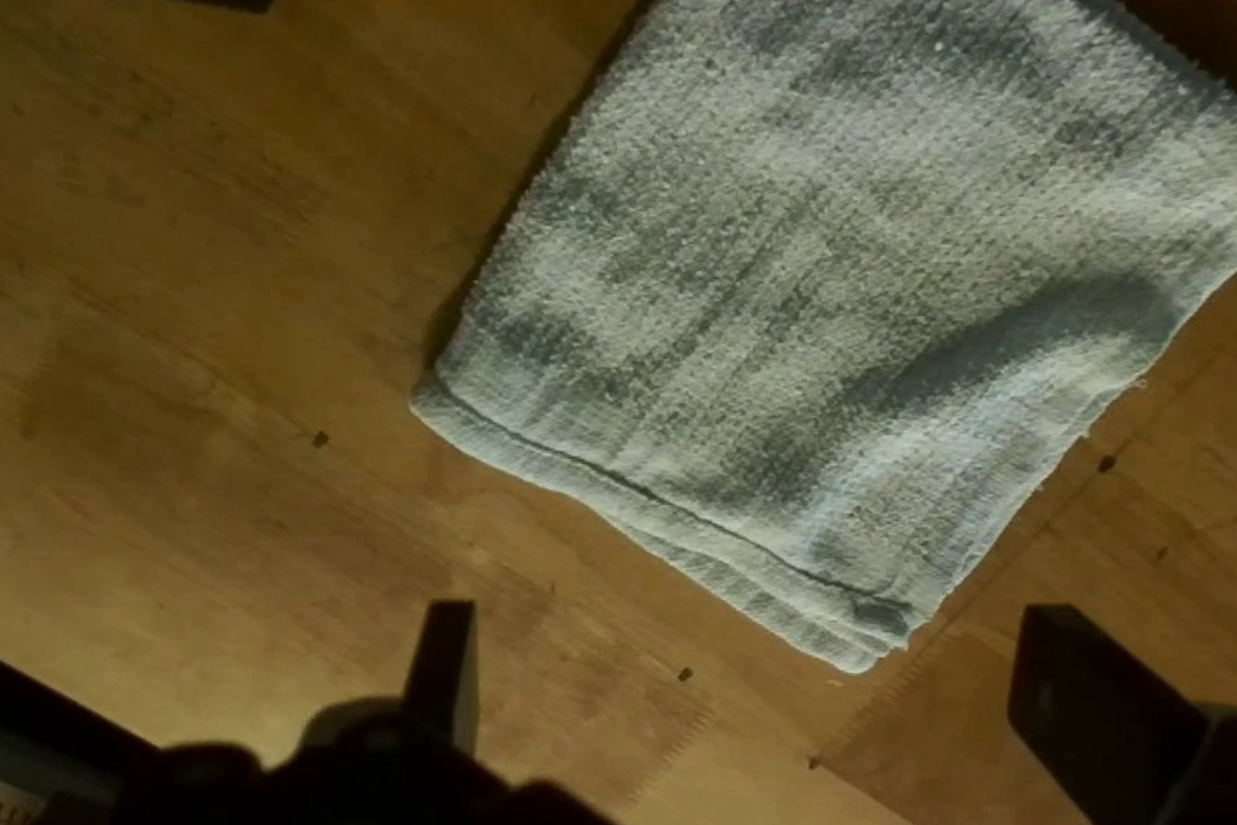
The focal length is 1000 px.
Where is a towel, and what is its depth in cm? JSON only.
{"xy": [887, 216], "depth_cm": 30.5}
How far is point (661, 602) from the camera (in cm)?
37.3
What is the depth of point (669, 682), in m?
0.387
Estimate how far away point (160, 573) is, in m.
0.376
